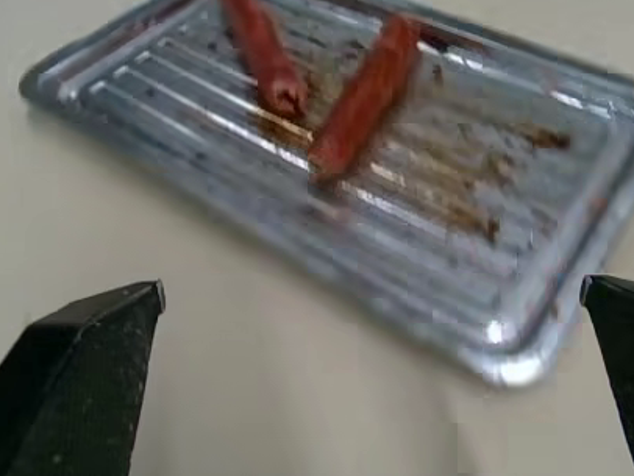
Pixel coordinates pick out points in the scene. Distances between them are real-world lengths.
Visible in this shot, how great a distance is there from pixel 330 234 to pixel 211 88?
0.312 ft

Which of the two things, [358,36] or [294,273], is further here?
[358,36]

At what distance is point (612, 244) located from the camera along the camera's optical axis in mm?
193

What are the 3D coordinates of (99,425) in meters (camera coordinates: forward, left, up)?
(0.076, 0.027, -0.023)

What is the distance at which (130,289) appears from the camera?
0.310ft

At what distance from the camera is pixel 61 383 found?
2.67 inches

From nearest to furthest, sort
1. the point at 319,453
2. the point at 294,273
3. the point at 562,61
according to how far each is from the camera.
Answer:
the point at 319,453 < the point at 294,273 < the point at 562,61

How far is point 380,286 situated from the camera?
19.1 cm

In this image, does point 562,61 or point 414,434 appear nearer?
point 414,434

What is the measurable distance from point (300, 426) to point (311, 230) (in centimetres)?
6.8

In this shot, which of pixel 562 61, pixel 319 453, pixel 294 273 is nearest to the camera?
pixel 319 453

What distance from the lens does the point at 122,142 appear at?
9.34 inches

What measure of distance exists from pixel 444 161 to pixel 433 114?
0.025m

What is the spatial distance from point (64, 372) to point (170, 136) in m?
0.183

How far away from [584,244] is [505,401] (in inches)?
2.44

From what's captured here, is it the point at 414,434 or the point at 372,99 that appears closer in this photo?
the point at 414,434

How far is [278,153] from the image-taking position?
0.762ft

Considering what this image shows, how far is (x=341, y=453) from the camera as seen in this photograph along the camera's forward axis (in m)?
0.161

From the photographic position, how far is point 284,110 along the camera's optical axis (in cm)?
24.2

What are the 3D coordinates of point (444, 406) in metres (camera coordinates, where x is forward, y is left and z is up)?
(0.167, -0.035, -0.046)

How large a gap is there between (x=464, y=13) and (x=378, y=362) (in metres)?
0.179

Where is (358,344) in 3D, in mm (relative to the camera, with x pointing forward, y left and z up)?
(181, -12, -31)

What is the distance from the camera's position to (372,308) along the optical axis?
188 mm
